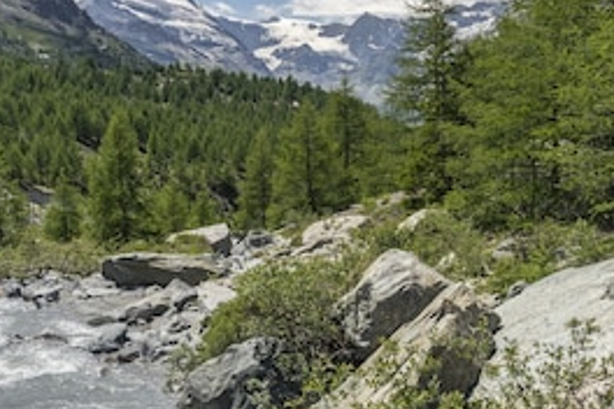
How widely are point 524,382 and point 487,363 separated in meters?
1.70

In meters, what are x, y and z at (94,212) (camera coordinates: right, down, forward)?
(-15.94, 0.64, 61.30)

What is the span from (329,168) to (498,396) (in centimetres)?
4813

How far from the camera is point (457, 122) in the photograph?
37350mm

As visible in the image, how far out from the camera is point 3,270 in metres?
49.1

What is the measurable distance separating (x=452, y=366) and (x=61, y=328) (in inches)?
894

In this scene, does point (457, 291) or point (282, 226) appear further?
point (282, 226)

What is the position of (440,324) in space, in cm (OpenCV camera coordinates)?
(239, 213, 1353)

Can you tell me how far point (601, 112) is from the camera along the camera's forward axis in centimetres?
1882

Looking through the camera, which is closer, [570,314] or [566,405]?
[566,405]

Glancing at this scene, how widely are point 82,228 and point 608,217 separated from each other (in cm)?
5028

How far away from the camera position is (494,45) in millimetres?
33629

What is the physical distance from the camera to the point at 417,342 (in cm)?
1338

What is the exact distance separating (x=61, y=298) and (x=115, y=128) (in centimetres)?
2409

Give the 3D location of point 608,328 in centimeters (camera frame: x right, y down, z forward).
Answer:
(514, 212, 1267)

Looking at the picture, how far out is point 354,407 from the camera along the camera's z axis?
11.4 m

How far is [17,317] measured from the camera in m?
35.6

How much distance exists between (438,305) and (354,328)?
364 centimetres

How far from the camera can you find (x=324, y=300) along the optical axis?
19.3 m

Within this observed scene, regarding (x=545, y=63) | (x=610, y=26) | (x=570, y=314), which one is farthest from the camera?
(x=545, y=63)

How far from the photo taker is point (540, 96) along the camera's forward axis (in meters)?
25.7

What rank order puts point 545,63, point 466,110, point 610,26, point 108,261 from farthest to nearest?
point 108,261 > point 466,110 > point 545,63 > point 610,26

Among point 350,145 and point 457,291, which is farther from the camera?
point 350,145
